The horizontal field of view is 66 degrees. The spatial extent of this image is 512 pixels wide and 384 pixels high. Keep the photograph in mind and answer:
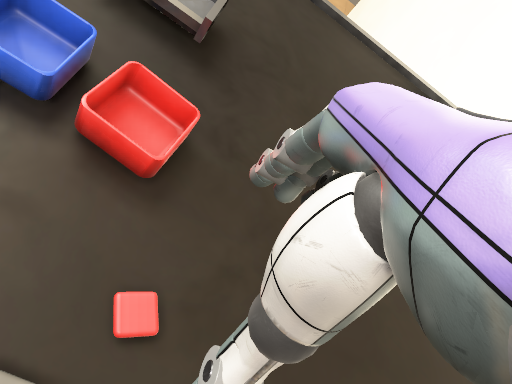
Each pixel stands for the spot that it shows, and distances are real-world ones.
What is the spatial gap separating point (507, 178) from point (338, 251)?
3.8 cm

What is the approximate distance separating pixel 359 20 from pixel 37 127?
7.269ft

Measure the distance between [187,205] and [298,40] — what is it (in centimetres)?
34.5

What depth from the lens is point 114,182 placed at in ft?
1.021

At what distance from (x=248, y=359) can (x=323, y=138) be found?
71mm

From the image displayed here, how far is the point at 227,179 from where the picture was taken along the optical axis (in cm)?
37.4

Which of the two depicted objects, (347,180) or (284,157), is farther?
(284,157)

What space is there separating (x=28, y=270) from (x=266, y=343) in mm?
205

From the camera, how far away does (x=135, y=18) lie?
0.411 metres

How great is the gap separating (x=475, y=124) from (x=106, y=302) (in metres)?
0.253

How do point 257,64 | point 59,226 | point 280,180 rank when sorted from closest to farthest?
1. point 280,180
2. point 59,226
3. point 257,64

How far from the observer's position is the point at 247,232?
35.7 centimetres

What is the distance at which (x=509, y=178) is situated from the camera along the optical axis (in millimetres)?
61

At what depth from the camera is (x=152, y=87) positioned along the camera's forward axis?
0.349 m

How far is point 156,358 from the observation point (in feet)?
0.875

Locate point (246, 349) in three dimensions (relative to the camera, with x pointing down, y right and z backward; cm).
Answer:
(4.7, -0.3, -11.9)

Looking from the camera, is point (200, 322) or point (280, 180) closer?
point (280, 180)

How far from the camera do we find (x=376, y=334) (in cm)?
38.1

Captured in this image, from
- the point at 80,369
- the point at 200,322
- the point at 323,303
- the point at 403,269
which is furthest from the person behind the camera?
the point at 200,322

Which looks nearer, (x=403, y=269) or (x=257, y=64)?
(x=403, y=269)

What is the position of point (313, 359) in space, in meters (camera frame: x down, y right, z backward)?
(0.140, 0.048, -0.331)

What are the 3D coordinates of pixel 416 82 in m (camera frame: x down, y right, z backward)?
(-0.195, 0.286, -0.708)

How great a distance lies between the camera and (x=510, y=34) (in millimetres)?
960
